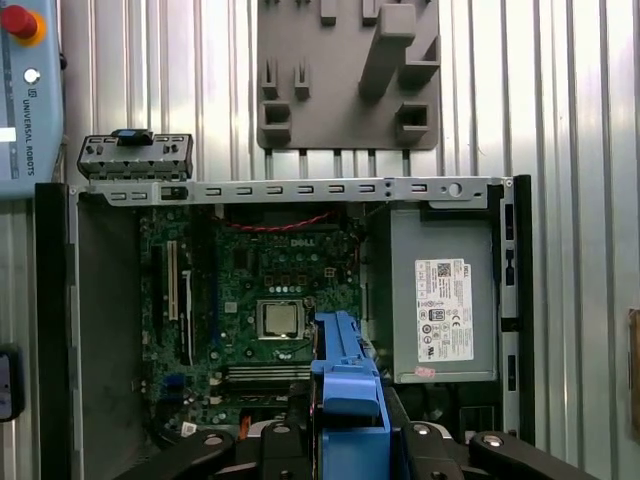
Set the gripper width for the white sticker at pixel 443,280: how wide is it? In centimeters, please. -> 4.1
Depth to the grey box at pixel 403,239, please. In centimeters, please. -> 29.9
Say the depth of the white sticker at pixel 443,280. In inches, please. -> 11.8
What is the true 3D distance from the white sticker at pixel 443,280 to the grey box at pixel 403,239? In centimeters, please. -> 4.4
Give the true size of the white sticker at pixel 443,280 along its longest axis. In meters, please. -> 0.077
